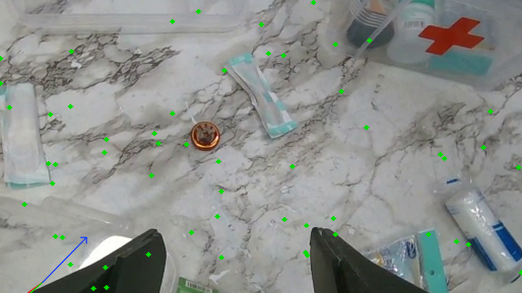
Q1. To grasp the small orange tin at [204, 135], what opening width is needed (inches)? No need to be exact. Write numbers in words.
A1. One inch

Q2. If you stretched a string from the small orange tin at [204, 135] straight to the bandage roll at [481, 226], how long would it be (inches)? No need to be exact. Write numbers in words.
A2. Eleven inches

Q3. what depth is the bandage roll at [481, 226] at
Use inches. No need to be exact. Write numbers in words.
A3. Fourteen inches

